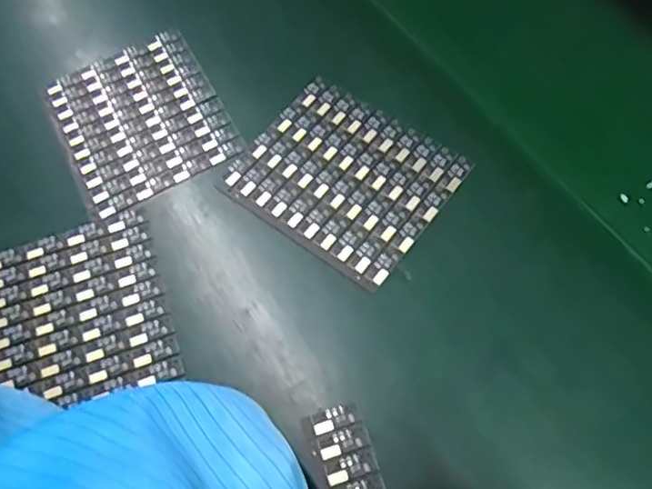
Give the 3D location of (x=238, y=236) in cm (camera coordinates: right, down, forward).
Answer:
(-4.2, -0.4, 30.3)

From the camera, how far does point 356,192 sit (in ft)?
1.006

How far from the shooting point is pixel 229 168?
0.321 meters

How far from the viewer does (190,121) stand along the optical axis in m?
0.339

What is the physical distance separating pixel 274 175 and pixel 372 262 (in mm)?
69

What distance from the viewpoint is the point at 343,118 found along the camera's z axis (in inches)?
12.95

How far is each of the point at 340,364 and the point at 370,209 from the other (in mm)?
77

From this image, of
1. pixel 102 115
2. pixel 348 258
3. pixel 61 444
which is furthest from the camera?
pixel 102 115

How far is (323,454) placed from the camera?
0.252 metres

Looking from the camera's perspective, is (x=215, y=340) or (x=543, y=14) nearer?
(x=215, y=340)

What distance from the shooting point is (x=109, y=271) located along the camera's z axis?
30.3 centimetres

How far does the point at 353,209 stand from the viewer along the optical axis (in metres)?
0.303

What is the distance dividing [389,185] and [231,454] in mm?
154

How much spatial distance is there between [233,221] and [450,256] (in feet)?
0.349

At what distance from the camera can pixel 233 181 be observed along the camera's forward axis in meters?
0.318

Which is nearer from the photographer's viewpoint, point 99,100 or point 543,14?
point 99,100

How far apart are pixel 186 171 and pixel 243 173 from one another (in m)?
0.030

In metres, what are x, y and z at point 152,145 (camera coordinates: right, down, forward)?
(-0.092, -0.052, 0.335)

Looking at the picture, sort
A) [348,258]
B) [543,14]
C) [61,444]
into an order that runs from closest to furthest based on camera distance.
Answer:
[61,444], [348,258], [543,14]

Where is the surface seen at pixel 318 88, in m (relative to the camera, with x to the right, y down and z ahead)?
(-0.004, -0.085, 0.340)

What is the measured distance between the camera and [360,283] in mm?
287

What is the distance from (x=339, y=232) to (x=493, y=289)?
77mm

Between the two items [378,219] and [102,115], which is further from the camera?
[102,115]
